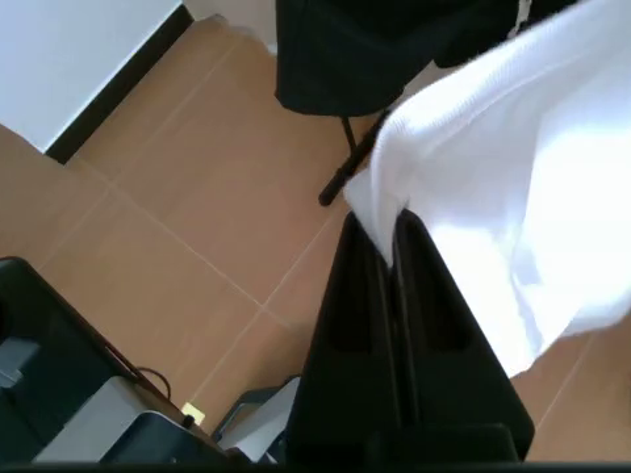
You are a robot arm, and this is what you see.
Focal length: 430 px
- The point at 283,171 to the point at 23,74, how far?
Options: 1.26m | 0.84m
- 0.84m
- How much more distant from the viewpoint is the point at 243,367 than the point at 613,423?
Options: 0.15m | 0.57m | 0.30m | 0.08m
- 0.30m
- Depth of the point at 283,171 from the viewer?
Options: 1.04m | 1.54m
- 1.54m
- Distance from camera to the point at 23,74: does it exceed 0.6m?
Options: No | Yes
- Yes
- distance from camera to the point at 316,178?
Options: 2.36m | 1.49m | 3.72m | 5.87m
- 1.49m
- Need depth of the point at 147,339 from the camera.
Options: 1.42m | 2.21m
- 1.42m
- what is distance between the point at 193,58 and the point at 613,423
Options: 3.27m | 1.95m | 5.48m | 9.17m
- 1.95m
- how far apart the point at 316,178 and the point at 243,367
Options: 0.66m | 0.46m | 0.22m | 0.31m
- 0.66m
